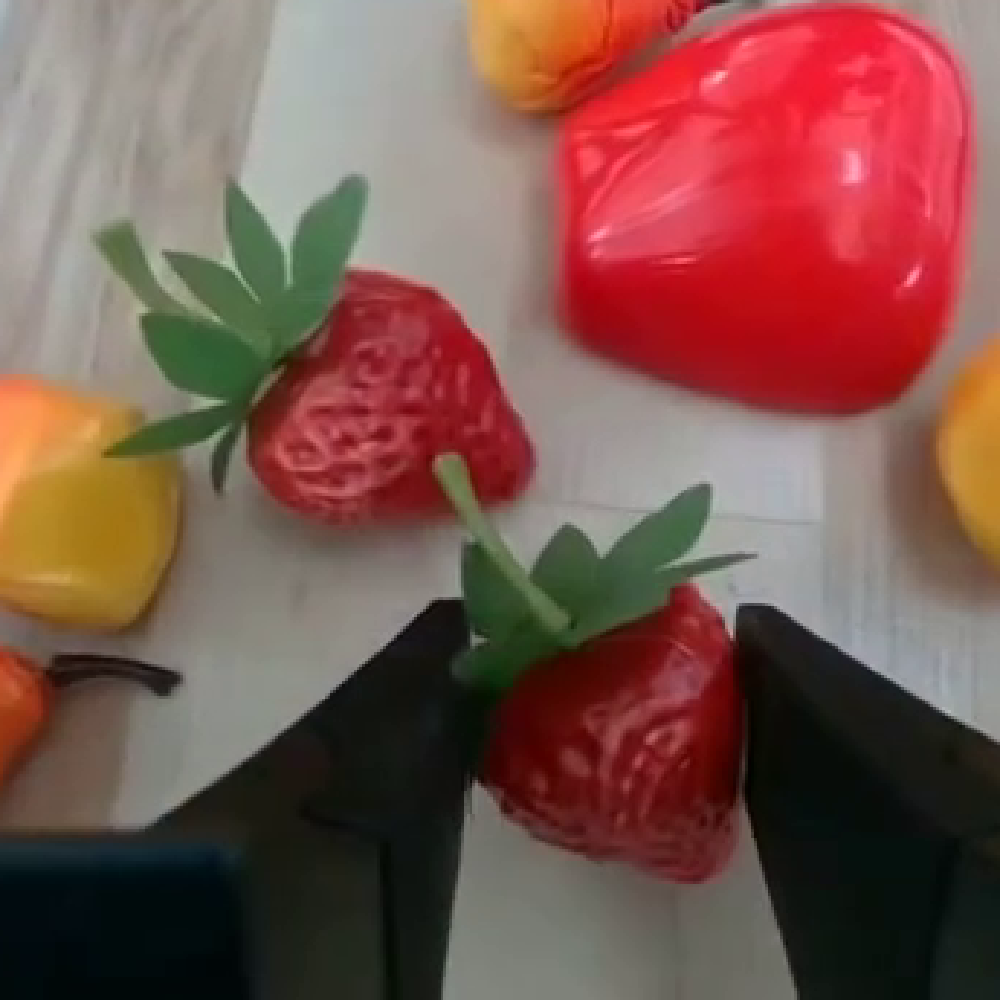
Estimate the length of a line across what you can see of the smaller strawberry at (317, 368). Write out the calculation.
Actual span ≈ 3.4 cm
Edge pixels: (306, 213), (328, 523)
Apparent span = √((328 - 306)² + (523 - 213)²) = 311 px
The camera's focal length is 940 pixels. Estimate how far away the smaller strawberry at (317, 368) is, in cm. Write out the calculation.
Depth = focal length × actual span / apparent span = 940 × 3.4 / 311 = 10.3 cm
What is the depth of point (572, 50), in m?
0.129
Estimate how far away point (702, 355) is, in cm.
12.2
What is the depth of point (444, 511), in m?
0.115
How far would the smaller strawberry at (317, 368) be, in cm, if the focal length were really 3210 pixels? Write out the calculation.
Depth = focal length × actual span / apparent span = 3210 × 3.4 / 311 = 35.1 cm
